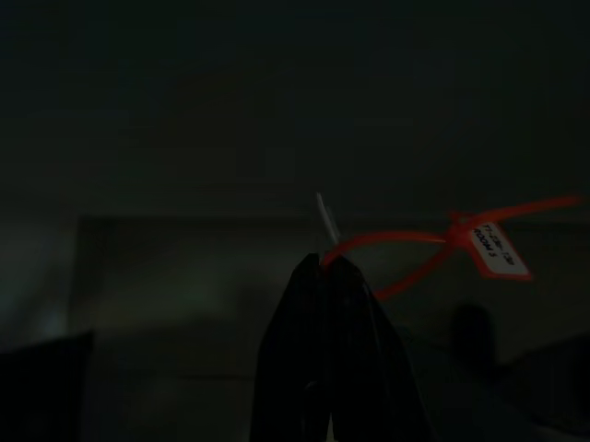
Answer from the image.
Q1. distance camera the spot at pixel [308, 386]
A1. 7.0 cm

